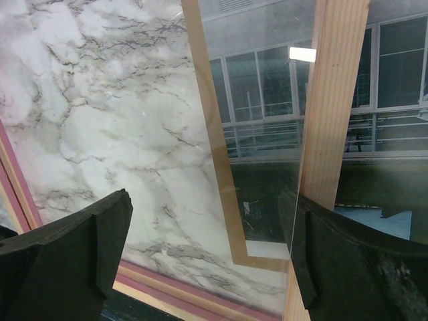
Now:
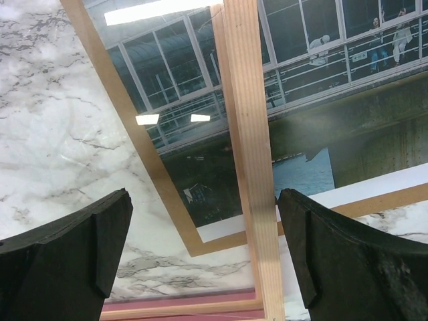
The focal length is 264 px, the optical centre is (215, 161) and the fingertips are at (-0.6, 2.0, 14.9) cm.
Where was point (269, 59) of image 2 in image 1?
[369, 102]
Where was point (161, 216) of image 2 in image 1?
[217, 217]
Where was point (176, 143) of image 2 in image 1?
[249, 158]
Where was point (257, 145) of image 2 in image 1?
[323, 185]
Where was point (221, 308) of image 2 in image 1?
out of view
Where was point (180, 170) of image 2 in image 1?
[246, 183]
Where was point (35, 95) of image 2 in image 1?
[144, 85]
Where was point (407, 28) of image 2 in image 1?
out of view
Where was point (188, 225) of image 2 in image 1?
[238, 234]
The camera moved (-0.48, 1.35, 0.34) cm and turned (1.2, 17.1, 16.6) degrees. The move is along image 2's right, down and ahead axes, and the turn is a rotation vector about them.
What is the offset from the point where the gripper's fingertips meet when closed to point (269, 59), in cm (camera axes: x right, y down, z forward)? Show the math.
Match in image 1: (369, 102)
Lens distortion: small
Corrected for the turn = (369, 102) rotated by (-1.2, -17.1, -16.6) degrees = (258, 87)
Disparity in y = 87 - 59 = 28 px
Pixels from centre = 87 - 161 = -74 px
Depth = (focal length · move down - pixels from centre · move ahead) / disparity = (264 · 1.35 - (-74) · 0.34) / 28 = (356.4 - (-25.16)) / 28 = 381.56 / 28 = 13.6 cm
Right of the camera = (x - centre x) · depth / focal length = (269 - 215) · 13.6 / 264 = 2.8 cm
Down from the camera = (y - centre y) · depth / focal length = (59 - 161) · 13.6 / 264 = -5.3 cm
Offset = (right, down, depth) - fingertips = (2.8, -5.3, 13.6) - (-0.6, 2.0, 14.9) = (3.4, -7.3, -1.3) cm
Between the fingers? no
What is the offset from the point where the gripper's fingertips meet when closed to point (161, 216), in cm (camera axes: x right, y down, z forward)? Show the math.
Match in image 1: (217, 217)
Lens distortion: small
Corrected for the turn = (217, 217) rotated by (-1.2, -17.1, -16.6) degrees = (155, 233)
Disparity in y = 233 - 216 = 17 px
Pixels from centre = 233 - 161 = 72 px
Depth = (focal length · move down - pixels from centre · move ahead) / disparity = (264 · 1.35 - 72 · 0.34) / 17 = (356.4 - 24.48) / 17 = 331.92 / 17 = 19.5 cm
Right of the camera = (x - centre x) · depth / focal length = (161 - 215) · 19.5 / 264 = -4.0 cm
Down from the camera = (y - centre y) · depth / focal length = (216 - 161) · 19.5 / 264 = 4.1 cm
Offset = (right, down, depth) - fingertips = (-4.0, 4.1, 19.5) - (-0.6, 2.0, 14.9) = (-3.4, 2.1, 4.6) cm
Between the fingers? no
